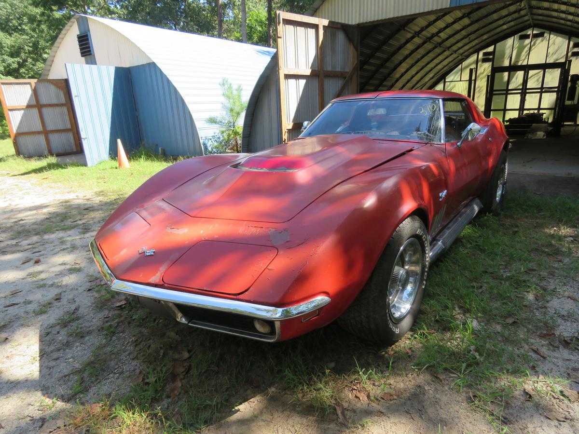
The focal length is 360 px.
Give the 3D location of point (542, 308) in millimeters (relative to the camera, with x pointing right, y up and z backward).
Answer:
(1891, -687, -2719)

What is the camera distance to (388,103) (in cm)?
354

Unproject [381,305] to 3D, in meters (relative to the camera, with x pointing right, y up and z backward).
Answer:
(0.52, -0.50, -2.04)

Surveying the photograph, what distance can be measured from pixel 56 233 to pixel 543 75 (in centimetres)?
1825

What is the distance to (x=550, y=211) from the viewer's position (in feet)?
15.4

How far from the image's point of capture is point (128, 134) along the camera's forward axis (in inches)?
455

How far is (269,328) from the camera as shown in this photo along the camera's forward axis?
1.69m

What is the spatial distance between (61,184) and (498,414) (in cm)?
881

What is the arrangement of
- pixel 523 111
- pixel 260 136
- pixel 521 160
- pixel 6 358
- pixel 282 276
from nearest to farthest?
pixel 282 276, pixel 6 358, pixel 521 160, pixel 260 136, pixel 523 111

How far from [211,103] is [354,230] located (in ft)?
31.3

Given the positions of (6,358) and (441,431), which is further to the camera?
(6,358)

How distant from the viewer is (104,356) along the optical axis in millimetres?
2412

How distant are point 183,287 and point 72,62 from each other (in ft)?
59.5

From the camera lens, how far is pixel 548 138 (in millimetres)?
12758

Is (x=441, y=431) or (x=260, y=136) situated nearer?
(x=441, y=431)

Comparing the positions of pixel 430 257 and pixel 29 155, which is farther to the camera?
pixel 29 155

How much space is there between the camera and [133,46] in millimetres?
11281

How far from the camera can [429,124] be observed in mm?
3250

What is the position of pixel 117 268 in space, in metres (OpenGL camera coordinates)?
(-0.93, -0.28, -1.97)

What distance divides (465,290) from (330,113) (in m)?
2.15

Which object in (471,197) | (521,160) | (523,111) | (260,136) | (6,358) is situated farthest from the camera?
(523,111)

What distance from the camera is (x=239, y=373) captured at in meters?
2.19

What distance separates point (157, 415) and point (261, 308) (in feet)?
3.09
